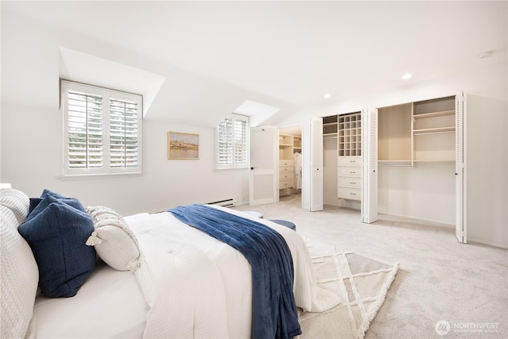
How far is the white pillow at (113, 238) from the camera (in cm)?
114.0
